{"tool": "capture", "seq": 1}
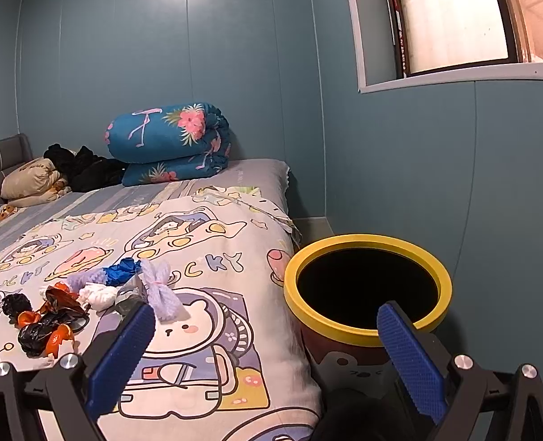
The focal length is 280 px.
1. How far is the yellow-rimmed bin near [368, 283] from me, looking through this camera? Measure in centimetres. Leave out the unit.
52
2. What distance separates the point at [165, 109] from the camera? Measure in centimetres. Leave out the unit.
136
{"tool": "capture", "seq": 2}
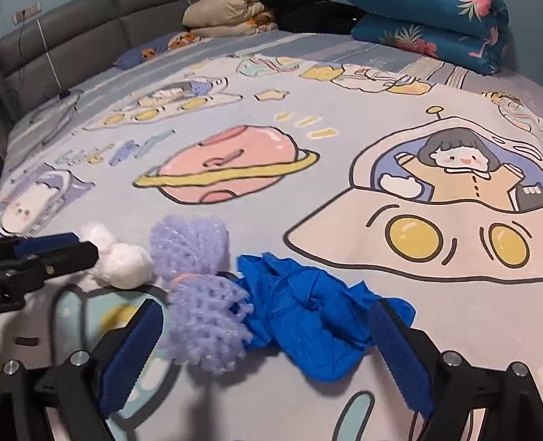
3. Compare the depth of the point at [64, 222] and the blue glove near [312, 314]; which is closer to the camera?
blue glove near [312, 314]
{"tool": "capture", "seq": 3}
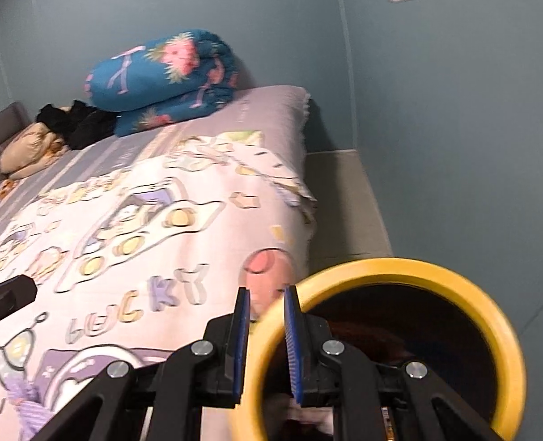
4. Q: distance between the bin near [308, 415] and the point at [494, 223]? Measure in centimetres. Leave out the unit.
38
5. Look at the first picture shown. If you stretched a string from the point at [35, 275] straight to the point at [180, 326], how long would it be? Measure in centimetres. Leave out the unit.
53
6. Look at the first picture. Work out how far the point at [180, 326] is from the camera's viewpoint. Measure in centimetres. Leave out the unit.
36
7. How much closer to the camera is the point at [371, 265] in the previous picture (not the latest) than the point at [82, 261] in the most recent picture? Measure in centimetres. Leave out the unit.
25
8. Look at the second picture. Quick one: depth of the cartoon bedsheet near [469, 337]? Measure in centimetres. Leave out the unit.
13
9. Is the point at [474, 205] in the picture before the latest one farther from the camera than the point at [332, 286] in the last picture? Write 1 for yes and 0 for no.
0
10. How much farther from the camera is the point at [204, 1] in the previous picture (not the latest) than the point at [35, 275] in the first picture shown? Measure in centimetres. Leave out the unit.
84
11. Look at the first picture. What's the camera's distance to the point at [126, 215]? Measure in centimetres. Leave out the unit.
86
